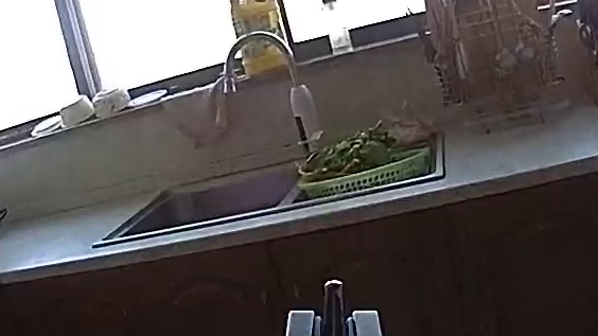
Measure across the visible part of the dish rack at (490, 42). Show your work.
Actual size ≈ 29.2 cm
Edges: (428, 49), (548, 28)
Apparent size = √((548 - 428)² + (49 - 28)²) = 122 px
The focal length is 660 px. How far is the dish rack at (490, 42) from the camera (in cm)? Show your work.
Distance from the camera = focal length · actual size / apparent size = 660 · 29.2 / 122 = 158.0 cm
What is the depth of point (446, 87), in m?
1.530
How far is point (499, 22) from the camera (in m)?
1.465
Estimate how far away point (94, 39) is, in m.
2.074
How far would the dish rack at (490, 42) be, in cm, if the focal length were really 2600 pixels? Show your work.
Distance from the camera = focal length · actual size / apparent size = 2600 · 29.2 / 122 = 622.3 cm
